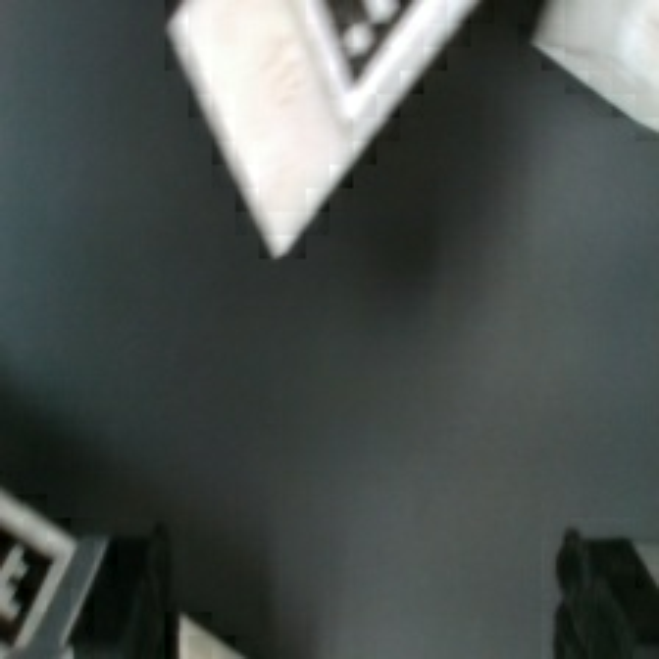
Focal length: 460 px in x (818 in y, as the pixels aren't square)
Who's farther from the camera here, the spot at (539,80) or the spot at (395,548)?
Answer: the spot at (395,548)
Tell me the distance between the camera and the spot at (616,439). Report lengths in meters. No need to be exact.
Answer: 0.14 m
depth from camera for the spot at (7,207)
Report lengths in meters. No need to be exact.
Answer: 0.12 m
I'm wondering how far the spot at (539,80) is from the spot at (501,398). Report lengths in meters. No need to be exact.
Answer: 0.05 m
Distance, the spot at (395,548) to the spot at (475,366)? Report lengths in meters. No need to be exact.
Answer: 0.04 m
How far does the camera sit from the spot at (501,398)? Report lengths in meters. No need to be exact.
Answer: 0.13 m
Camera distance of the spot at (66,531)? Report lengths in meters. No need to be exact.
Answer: 0.13 m
